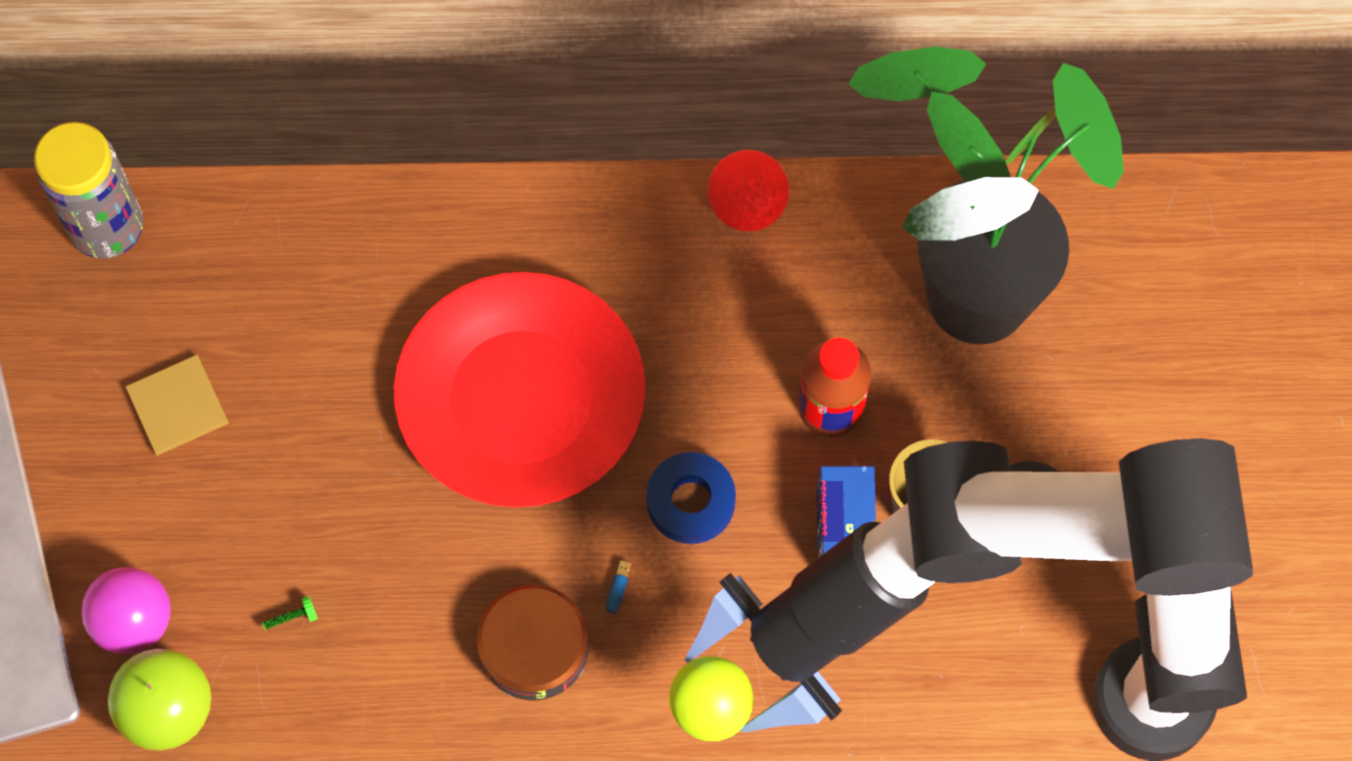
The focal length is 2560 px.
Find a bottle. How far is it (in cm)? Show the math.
Location: (833, 387)
Endpoints: (800, 382), (867, 391)
Size in the image = sqrt((867 - 800)^2 + (391 - 382)^2) = 68 px
Actual size ≈ 5.2 cm
Depth = focal length * actual size / size in the image = 2560 * 5.2 / 68 = 195.8 cm
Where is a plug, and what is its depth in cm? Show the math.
Location: (618, 588)
Endpoints: (610, 613), (625, 562)
Size in the image = sqrt((625 - 610)^2 + (613 - 562)^2) = 53 px
Actual size ≈ 4.2 cm
Depth = focal length * actual size / size in the image = 2560 * 4.2 / 53 = 202.9 cm
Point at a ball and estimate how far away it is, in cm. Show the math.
Location: (126, 610)
Endpoints: (82, 610), (169, 610)
Size in the image = 169 - 82 = 87 px
Actual size ≈ 6.5 cm
Depth = focal length * actual size / size in the image = 2560 * 6.5 / 87 = 191.3 cm
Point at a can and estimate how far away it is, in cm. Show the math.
Location: (532, 642)
Endpoints: (533, 585), (533, 699)
Size in the image = 699 - 585 = 114 px
Actual size ≈ 8.8 cm
Depth = focal length * actual size / size in the image = 2560 * 8.8 / 114 = 197.6 cm
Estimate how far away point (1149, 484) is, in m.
1.509
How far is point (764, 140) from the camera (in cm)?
256.2
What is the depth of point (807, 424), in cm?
205.4
